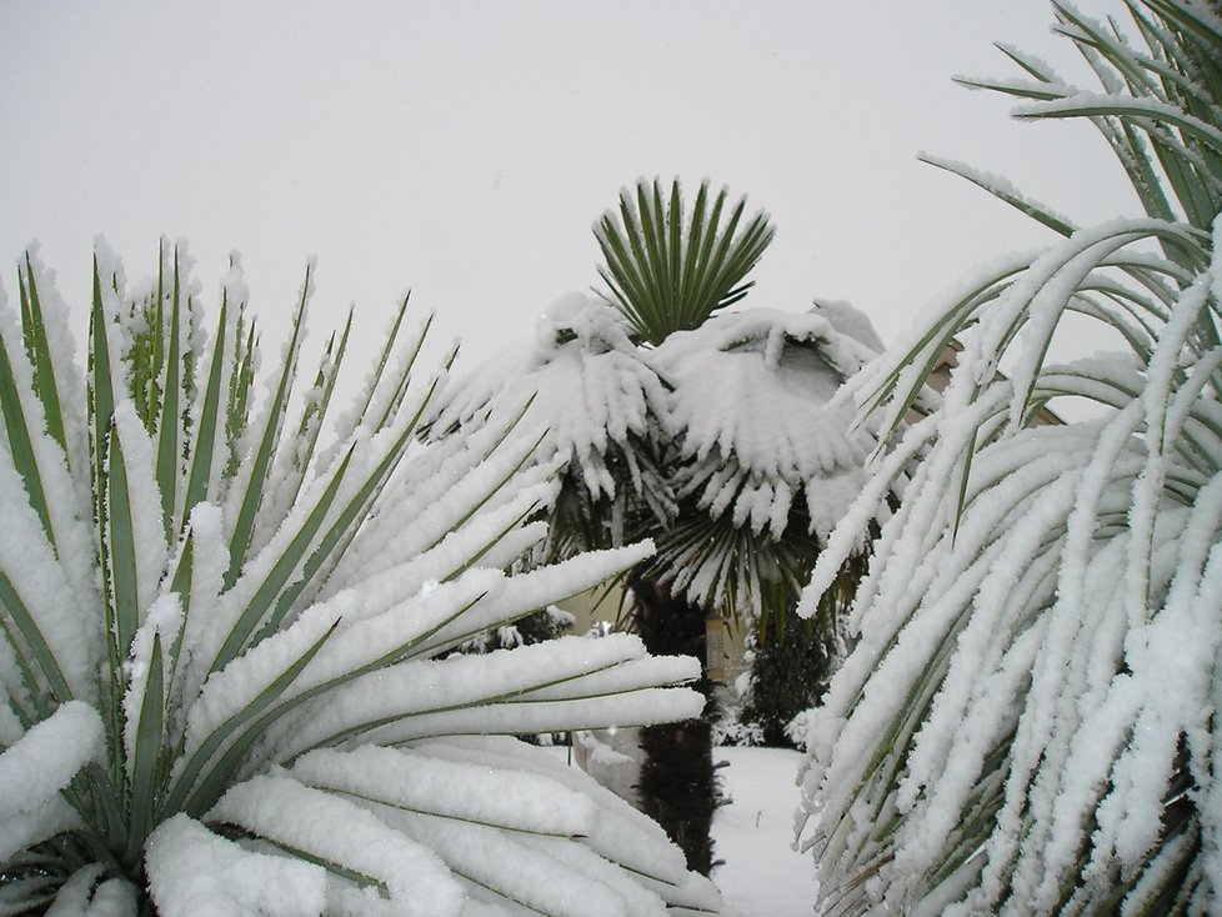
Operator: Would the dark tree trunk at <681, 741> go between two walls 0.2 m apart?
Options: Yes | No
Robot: No
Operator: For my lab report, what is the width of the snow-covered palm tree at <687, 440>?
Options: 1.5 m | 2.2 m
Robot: 1.5 m
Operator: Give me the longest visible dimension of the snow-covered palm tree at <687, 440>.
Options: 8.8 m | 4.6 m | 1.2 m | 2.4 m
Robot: 2.4 m
